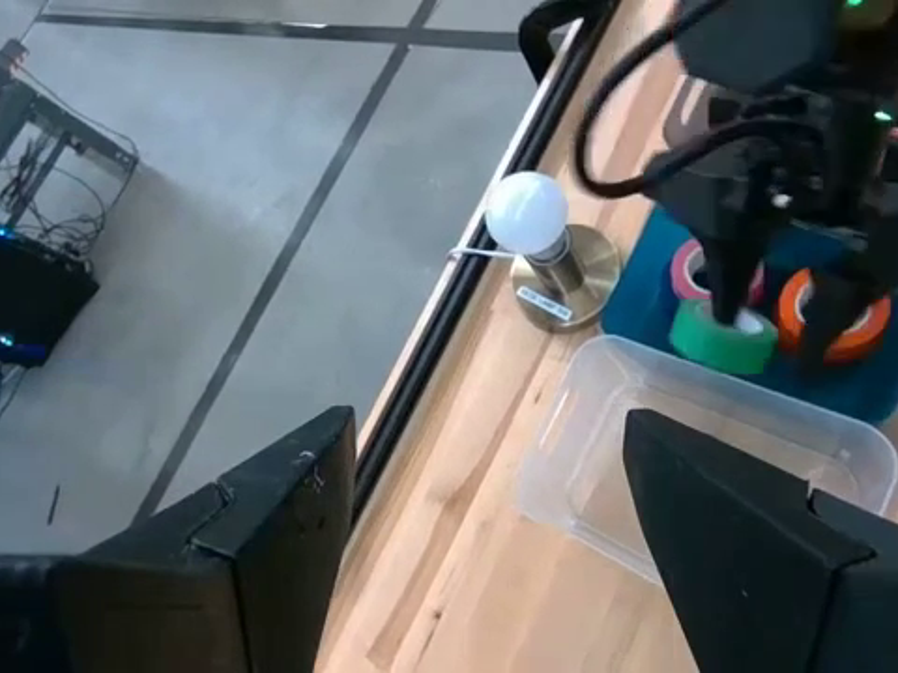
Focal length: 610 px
Find: distance between gripper tips and the pink roll. Measure in centimeters. Tell me briefly.

Distance from the claw tips to the pink roll is estimated at 38.4 cm.

